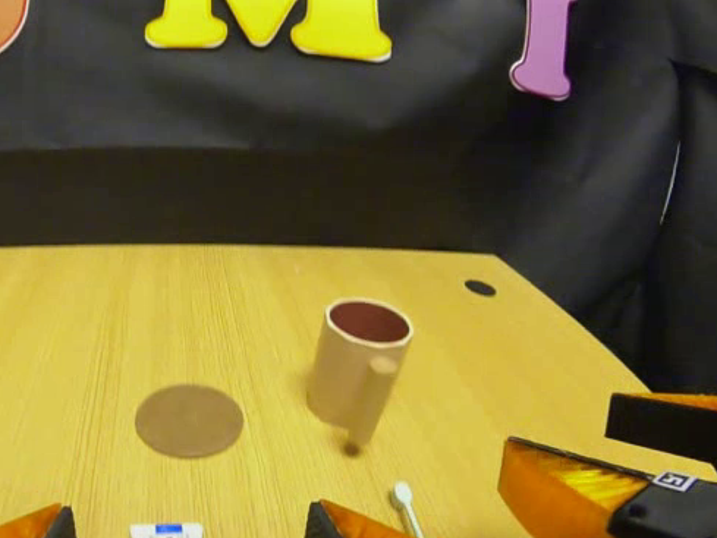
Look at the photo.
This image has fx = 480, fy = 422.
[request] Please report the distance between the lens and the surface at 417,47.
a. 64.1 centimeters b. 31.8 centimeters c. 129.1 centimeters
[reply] a
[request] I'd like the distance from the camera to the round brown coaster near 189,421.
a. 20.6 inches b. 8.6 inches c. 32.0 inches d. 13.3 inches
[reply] d
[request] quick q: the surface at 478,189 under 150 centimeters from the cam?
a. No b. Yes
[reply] b
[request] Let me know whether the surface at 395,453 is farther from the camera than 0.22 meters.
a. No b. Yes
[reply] b
